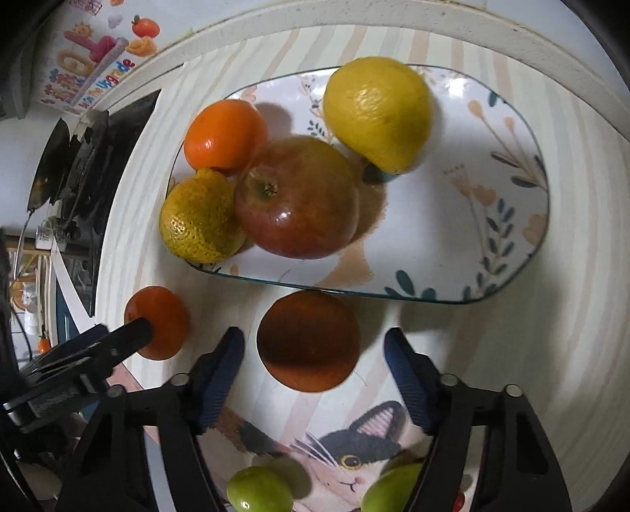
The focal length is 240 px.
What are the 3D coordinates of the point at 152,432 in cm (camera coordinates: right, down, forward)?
(-21.7, 22.1, 21.6)

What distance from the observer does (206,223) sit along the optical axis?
0.119 metres

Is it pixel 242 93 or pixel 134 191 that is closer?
pixel 242 93

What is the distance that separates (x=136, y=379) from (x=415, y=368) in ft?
1.042

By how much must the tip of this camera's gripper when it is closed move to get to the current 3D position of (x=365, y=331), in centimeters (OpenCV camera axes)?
(3.0, 0.2, 1.4)

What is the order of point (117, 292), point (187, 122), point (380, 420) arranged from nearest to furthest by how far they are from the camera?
point (380, 420)
point (187, 122)
point (117, 292)

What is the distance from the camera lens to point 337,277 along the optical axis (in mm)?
127

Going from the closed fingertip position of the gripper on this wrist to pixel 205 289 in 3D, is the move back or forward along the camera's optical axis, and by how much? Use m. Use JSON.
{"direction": "forward", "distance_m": 0.057}

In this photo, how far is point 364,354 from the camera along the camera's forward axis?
14.2 centimetres

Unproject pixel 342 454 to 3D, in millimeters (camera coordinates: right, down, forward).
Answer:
(21, 137, 140)

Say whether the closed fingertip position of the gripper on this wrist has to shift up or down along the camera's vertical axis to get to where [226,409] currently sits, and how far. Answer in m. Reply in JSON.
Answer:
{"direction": "down", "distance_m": 0.084}

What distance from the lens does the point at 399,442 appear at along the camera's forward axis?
5.03 inches

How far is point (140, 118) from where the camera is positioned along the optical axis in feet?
0.883

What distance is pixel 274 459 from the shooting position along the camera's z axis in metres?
0.157

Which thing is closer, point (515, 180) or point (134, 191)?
point (515, 180)

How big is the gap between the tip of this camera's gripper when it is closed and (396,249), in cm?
6.5

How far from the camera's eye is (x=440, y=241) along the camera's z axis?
0.404ft

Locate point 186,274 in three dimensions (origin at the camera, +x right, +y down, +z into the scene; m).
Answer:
(-0.112, 0.006, 0.195)

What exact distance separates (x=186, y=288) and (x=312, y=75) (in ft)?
0.668

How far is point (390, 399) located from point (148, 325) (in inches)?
6.47

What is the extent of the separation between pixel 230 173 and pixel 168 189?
0.074 meters

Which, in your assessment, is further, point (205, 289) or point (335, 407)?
point (205, 289)

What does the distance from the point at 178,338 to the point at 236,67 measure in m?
0.292

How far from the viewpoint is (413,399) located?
7.7 cm

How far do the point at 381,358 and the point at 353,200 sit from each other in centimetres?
9.4

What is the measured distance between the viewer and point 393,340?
102 millimetres

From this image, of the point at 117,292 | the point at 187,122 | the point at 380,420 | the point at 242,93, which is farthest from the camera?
the point at 117,292
